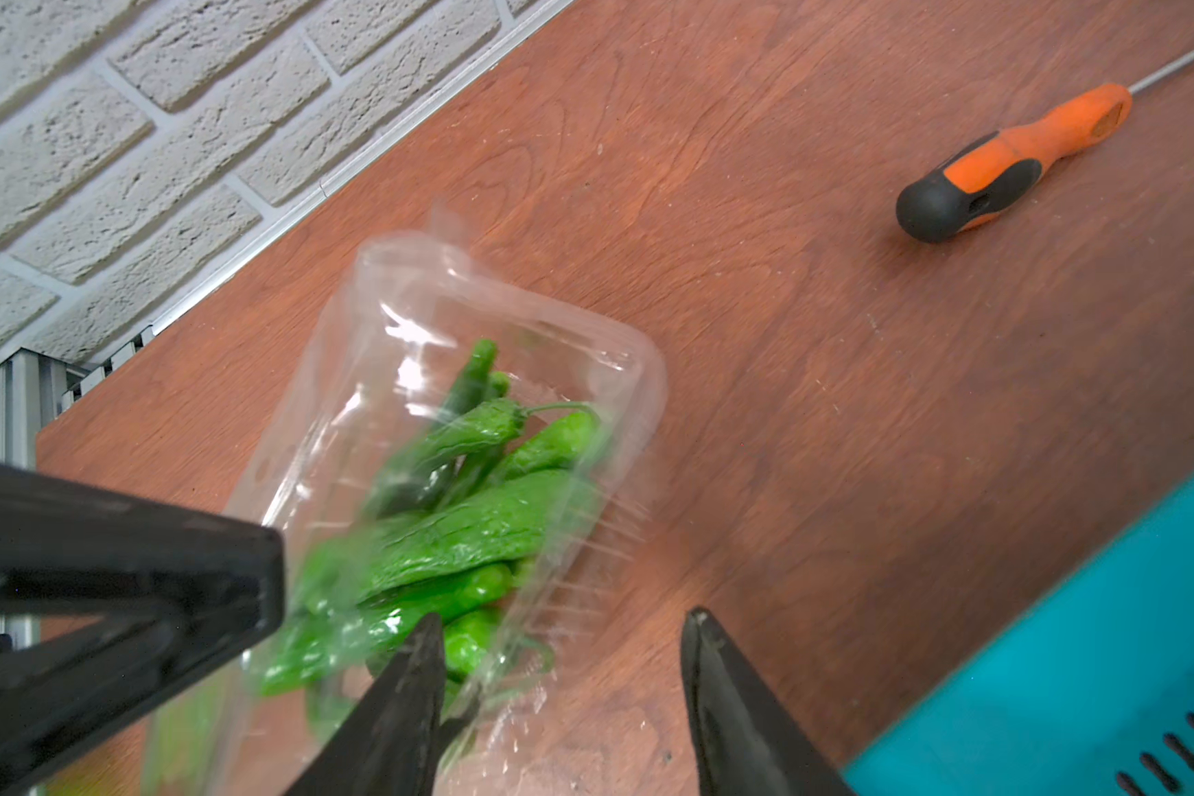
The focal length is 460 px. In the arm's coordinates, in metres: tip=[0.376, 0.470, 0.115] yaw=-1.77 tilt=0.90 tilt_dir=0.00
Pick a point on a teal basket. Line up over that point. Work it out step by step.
Teal basket: at (1100, 700)
Where the gripper would land: (637, 622)
Gap right in the picture ≈ 0.141 m
Gap up in the picture ≈ -0.018 m
Picture right, in the arm's axes = (cos(yaw), sin(yaw)) = (cos(-1.77), sin(-1.77)) = (-0.198, -0.980)
Picture up, in the arm's axes = (-sin(yaw), cos(yaw)) = (0.980, -0.198)
Move = gap right · picture right + gap up · picture up = 0.141 · (-0.198, -0.980) + (-0.018) · (0.980, -0.198) = (-0.046, -0.135) m
Goal = tip + move = (0.376, 0.470) + (-0.046, -0.135) = (0.330, 0.335) m
Length of the move = √((-0.046)² + (-0.135)²) = 0.143 m
Lined up to begin with (within 0.02 m)? 0.143 ≥ 0.02, so no
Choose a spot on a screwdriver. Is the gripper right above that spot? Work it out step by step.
Screwdriver: at (990, 173)
Where the gripper would land: (637, 622)
Gap right in the picture ≈ 0.155 m
Gap up in the picture ≈ 0.157 m
Picture right, in the arm's axes = (cos(yaw), sin(yaw)) = (cos(-1.77), sin(-1.77)) = (-0.198, -0.980)
Picture up, in the arm's axes = (-sin(yaw), cos(yaw)) = (0.980, -0.198)
Move = gap right · picture right + gap up · picture up = 0.155 · (-0.198, -0.980) + 0.157 · (0.980, -0.198) = (0.123, -0.183) m
Goal = tip + move = (0.376, 0.470) + (0.123, -0.183) = (0.499, 0.287) m
Length of the move = √(0.123² + (-0.183)²) = 0.220 m
Lined up (within 0.02 m)? 0.220 ≥ 0.02, so no
